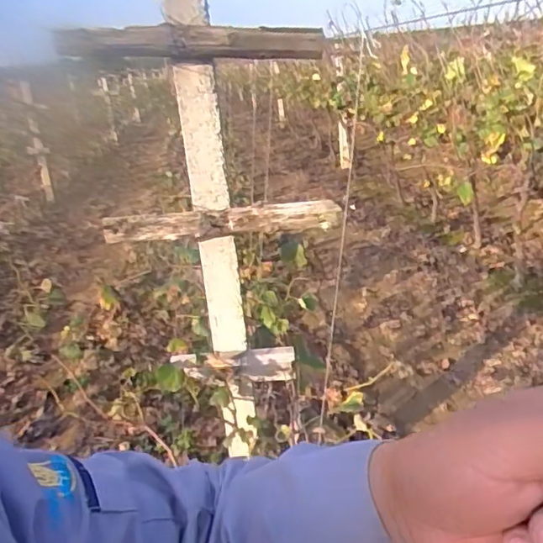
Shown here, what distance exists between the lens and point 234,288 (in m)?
1.44

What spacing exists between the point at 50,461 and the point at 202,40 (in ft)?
2.92

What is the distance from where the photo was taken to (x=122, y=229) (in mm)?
1218

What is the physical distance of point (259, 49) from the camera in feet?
3.51

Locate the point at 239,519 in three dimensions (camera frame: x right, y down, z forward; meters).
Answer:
(-0.020, 0.154, 0.338)

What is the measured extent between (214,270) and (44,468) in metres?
1.10

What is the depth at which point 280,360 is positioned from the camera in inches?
57.53

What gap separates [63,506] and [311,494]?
5.47 inches

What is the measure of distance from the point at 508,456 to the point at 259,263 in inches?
74.26

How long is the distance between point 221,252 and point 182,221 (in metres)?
0.18

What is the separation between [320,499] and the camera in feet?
0.98

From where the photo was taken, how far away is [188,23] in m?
1.05

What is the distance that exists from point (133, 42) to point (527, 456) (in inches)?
41.74

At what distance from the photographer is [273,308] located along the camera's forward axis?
4.627ft

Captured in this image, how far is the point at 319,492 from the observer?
30.1cm

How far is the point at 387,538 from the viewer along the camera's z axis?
0.26m

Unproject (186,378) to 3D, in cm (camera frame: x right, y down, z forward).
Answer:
(-20.3, 25.6, 129.4)

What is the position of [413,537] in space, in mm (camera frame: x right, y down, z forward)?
(65, 120, 246)

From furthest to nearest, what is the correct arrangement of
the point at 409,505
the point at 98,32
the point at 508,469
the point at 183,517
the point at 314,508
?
the point at 98,32 > the point at 183,517 > the point at 314,508 > the point at 409,505 > the point at 508,469

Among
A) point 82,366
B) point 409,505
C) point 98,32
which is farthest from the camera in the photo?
point 82,366

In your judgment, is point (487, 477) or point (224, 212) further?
point (224, 212)

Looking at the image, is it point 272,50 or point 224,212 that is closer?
point 272,50

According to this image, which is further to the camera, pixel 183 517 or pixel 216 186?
pixel 216 186
